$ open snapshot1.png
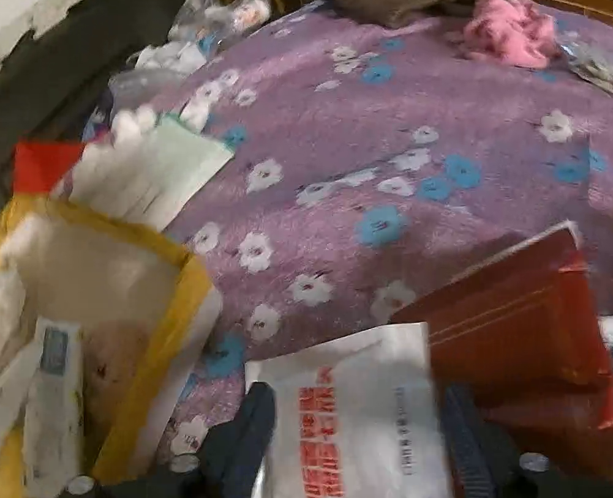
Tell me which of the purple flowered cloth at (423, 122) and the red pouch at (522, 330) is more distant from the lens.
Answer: The purple flowered cloth.
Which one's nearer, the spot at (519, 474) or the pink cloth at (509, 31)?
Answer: The spot at (519, 474).
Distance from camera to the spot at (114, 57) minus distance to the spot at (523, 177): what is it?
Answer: 78.1 centimeters.
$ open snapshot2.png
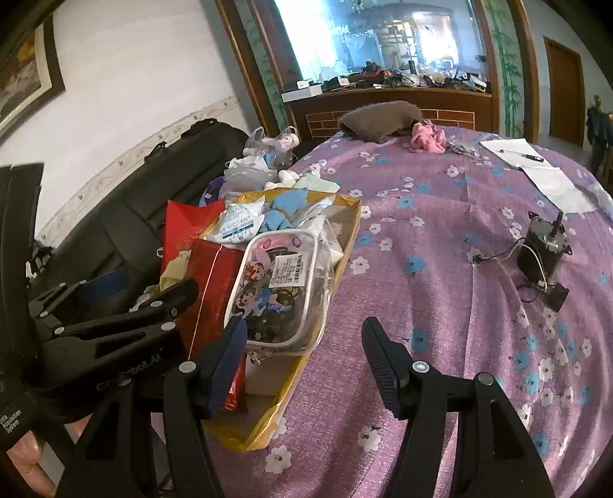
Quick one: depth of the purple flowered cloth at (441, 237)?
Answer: 26.4 centimeters.
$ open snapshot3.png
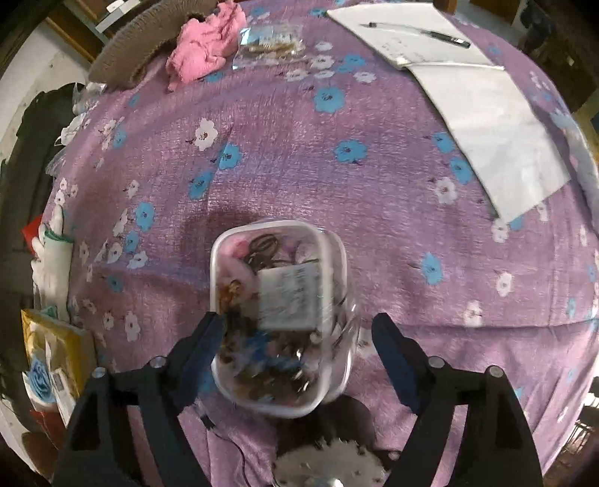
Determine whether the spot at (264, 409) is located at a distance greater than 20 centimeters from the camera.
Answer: No.
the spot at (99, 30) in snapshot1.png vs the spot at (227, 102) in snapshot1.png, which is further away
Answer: The spot at (99, 30) in snapshot1.png.
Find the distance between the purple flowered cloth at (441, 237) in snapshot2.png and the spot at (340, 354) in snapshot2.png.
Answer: 19.2 centimeters.
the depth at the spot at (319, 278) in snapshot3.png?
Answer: 10.5 centimeters.
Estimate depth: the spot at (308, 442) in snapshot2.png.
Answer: 14.7 centimeters.
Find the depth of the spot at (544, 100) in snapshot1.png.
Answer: 22.6 centimeters.
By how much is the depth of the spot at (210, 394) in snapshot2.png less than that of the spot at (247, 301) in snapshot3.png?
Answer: 4.8 centimeters.
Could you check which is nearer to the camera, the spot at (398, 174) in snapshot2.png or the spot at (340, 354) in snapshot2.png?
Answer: The spot at (340, 354) in snapshot2.png.
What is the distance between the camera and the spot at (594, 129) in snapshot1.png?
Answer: 20.0 centimeters.
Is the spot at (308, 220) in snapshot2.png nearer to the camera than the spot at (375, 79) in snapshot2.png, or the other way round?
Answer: The spot at (308, 220) in snapshot2.png.
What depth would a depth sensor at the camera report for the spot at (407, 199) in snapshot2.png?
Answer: 32.3 centimeters.
